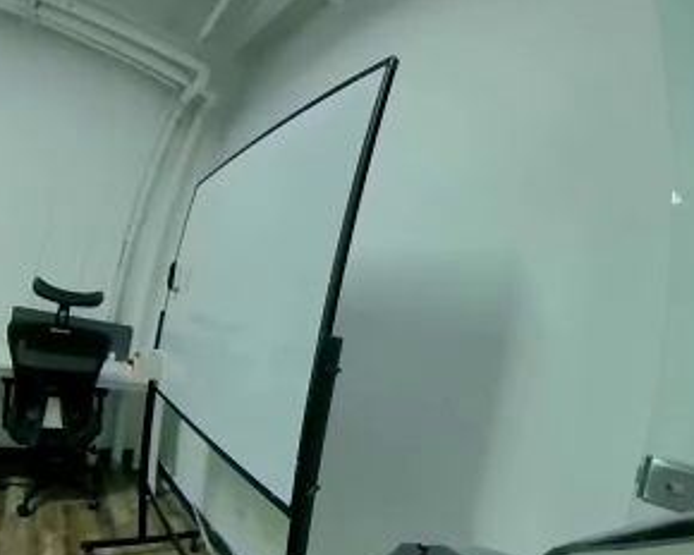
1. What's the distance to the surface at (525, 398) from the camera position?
0.69 m.
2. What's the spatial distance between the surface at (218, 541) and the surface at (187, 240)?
1.42 m.
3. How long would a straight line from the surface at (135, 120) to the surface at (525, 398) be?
3.21 m.
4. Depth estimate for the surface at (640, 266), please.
0.61 m.
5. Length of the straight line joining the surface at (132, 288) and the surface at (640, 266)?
2.92 m.
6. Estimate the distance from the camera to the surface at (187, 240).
1.52 m.
